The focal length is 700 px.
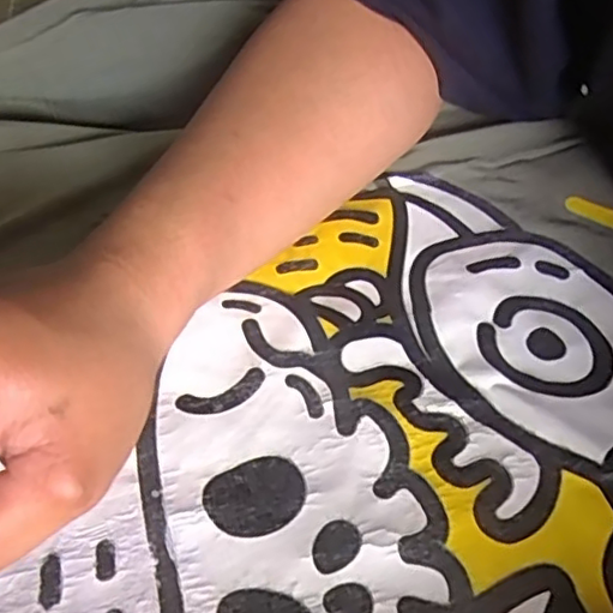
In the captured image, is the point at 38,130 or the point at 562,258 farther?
the point at 38,130

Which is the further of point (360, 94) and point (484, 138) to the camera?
point (484, 138)

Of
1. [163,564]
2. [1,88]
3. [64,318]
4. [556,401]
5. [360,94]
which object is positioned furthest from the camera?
[1,88]

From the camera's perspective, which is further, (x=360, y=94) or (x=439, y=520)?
(x=360, y=94)

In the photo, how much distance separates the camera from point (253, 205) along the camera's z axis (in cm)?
24.3

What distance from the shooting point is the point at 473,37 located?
0.926ft

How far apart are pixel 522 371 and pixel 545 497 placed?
0.045m

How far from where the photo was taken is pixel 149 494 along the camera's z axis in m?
0.225

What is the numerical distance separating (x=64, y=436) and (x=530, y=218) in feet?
0.684

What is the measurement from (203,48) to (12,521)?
27.3 centimetres

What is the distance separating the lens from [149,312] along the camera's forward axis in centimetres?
20.9

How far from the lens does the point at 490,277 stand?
27.8 centimetres

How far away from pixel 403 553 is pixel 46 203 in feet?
0.670

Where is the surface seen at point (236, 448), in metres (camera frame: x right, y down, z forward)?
(-0.023, 0.045, 0.235)

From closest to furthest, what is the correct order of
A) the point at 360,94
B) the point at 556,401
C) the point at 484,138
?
1. the point at 556,401
2. the point at 360,94
3. the point at 484,138

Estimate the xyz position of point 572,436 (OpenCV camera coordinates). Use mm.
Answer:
(84, 40, 235)

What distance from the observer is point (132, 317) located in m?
0.203

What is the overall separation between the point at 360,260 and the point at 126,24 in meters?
0.211

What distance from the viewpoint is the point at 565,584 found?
8.26 inches

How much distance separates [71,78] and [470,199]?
0.226 metres

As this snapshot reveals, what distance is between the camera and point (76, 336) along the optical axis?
185 millimetres

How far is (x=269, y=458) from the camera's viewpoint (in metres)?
0.234

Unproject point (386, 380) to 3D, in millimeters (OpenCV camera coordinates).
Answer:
(27, 25, 251)
